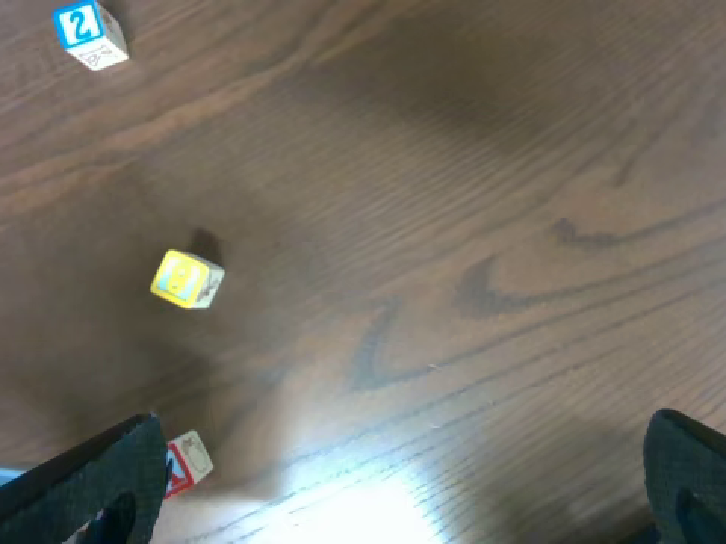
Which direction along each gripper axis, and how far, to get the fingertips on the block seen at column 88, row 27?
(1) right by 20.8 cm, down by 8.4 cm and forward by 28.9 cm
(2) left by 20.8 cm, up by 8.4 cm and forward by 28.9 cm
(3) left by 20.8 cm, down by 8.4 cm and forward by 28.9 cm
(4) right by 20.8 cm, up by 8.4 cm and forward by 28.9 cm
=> 2
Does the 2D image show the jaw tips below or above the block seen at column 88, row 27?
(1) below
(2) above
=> 1
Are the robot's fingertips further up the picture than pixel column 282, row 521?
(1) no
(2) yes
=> 2
